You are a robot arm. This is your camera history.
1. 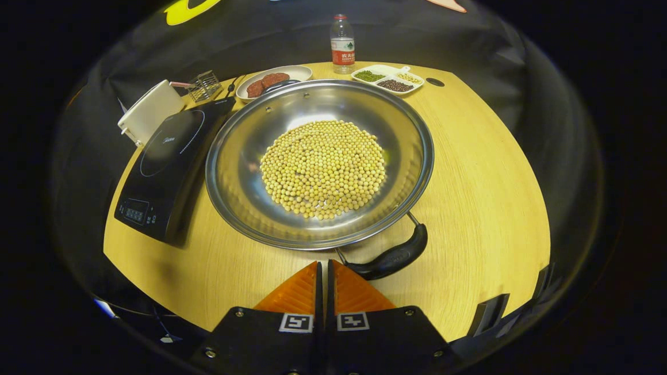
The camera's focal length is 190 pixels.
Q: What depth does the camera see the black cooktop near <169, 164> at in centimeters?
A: About 21.2 cm.
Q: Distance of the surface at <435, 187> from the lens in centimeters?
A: About 22.1 cm.
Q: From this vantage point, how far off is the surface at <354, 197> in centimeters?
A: About 21.0 cm.
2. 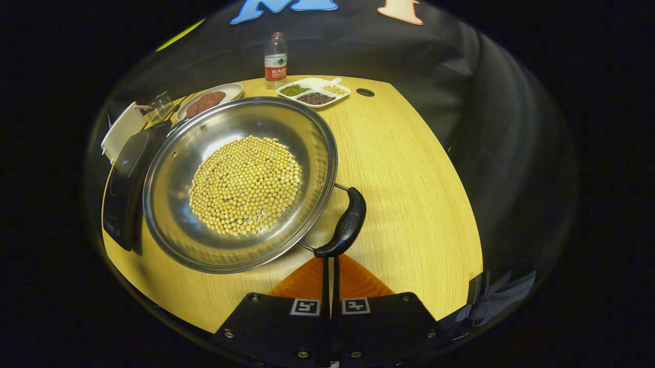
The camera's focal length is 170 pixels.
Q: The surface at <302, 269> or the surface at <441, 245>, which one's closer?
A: The surface at <302, 269>.
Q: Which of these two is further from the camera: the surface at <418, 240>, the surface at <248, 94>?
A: The surface at <248, 94>.
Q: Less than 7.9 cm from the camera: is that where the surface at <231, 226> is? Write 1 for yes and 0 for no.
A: 0
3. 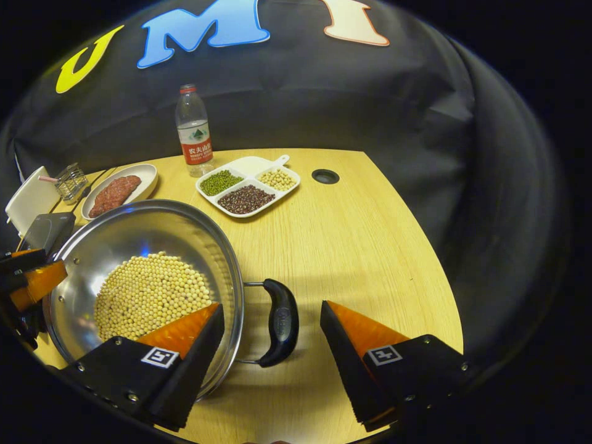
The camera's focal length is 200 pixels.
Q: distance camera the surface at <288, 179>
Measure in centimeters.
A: About 34.0 cm.
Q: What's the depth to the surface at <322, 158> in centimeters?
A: About 44.3 cm.
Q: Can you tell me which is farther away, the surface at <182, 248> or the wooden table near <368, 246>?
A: The wooden table near <368, 246>.
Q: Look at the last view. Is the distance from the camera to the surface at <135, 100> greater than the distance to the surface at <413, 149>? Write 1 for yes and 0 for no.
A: 0
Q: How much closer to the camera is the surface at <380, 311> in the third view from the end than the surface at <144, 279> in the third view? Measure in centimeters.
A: 11.5 cm.
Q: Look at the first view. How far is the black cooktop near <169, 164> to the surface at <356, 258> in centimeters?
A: About 32.2 cm.
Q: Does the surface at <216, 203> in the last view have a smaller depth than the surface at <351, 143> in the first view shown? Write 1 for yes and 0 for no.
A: 0
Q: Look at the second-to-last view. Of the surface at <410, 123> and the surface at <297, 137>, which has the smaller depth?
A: The surface at <297, 137>.
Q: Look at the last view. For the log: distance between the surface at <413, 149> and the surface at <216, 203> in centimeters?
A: About 54.1 cm.
